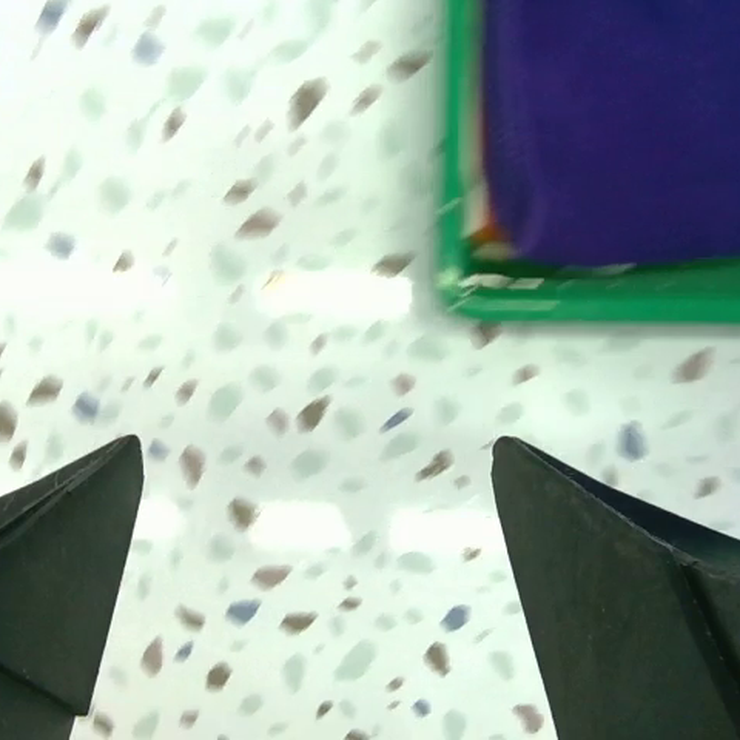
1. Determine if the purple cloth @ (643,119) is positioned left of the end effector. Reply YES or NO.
NO
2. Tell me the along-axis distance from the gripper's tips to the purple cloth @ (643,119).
188 mm
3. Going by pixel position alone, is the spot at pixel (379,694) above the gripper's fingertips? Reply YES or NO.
NO
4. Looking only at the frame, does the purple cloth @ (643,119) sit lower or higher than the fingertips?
higher
